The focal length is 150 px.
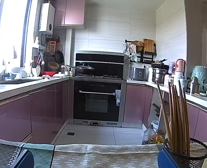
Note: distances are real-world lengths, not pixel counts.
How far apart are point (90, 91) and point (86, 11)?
162.4 cm

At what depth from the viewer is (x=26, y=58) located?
2.150m

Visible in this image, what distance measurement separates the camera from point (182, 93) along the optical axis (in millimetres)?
298

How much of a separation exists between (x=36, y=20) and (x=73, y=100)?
144.7 centimetres

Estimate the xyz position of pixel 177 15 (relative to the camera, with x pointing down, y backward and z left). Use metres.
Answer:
(-1.017, -1.865, -1.055)

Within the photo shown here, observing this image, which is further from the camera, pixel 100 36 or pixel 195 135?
pixel 100 36

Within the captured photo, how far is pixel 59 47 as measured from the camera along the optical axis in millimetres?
2800

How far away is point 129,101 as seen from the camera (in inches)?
95.19

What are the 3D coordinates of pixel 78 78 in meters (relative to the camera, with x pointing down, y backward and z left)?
(-0.083, -2.381, 0.391)

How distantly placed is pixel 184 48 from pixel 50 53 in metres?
2.180

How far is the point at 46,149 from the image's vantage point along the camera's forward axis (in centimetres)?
32.2

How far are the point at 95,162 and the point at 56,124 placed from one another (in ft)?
5.445

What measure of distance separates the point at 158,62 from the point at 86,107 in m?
1.344

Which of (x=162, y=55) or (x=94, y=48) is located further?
(x=94, y=48)

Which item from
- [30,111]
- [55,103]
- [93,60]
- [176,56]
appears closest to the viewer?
[30,111]

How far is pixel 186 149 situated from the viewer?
23.2 cm

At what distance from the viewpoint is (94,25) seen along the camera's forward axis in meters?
2.840

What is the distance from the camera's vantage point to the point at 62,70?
8.882 ft

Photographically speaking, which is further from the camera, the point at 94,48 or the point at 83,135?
the point at 94,48

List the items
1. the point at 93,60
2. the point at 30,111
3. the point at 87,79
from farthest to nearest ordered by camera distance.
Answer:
the point at 93,60 > the point at 87,79 > the point at 30,111

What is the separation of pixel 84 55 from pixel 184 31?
5.719 feet

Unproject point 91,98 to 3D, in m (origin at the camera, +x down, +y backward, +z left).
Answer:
(0.225, -2.417, 0.193)

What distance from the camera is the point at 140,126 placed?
2459 millimetres
